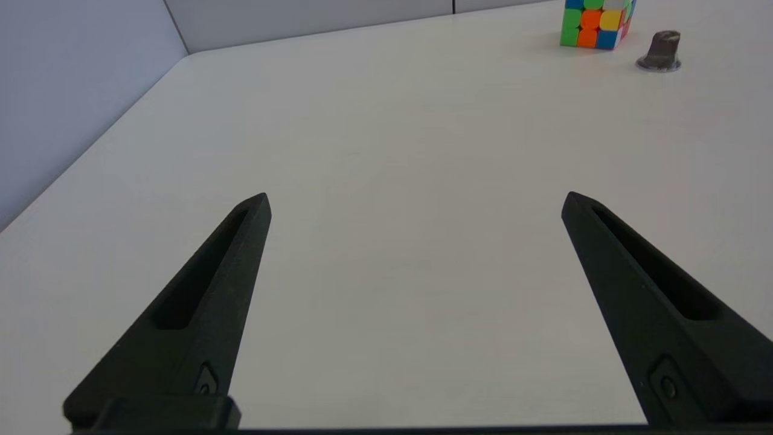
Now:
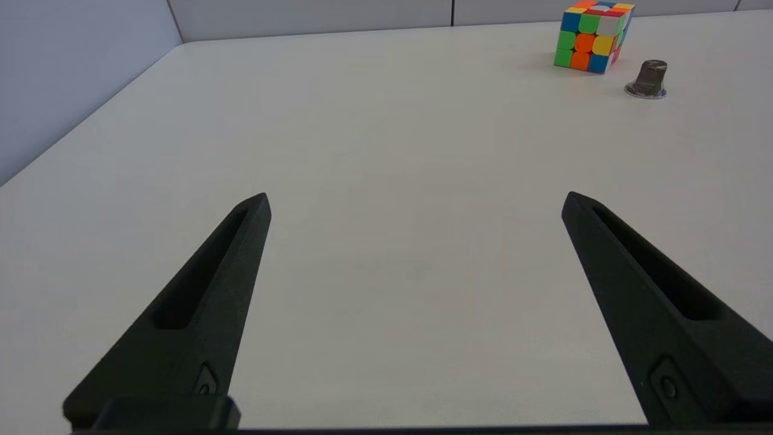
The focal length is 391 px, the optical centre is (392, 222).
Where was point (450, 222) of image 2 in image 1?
[460, 215]
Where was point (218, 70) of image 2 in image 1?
[224, 78]
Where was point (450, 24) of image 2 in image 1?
[452, 12]
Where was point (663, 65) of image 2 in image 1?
[676, 35]
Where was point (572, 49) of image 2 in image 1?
[579, 27]
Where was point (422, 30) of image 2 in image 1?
[424, 20]
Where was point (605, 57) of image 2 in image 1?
[613, 32]
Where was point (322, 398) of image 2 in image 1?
[341, 400]
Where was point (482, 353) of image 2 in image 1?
[498, 347]
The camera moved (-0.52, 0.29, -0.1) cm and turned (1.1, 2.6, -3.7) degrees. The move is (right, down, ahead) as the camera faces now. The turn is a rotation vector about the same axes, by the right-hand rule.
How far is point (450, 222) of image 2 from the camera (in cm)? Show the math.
Same point in image 1: (460, 215)
Lens distortion: small
Without the rotation = (460, 215) rotated by (-1.1, -2.6, 3.7) degrees = (442, 226)
Disparity in x = 442 - 450 = -8 px, too small to triangulate
Depth by eye ~ 25.5 cm
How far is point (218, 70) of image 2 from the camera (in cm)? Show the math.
Same point in image 1: (224, 78)
Lens distortion: small
Without the rotation = (224, 78) rotated by (-1.1, -2.6, 3.7) degrees = (213, 72)
Disparity in x = 213 - 218 = -5 px, too small to triangulate
Depth by eye ~ 48.6 cm
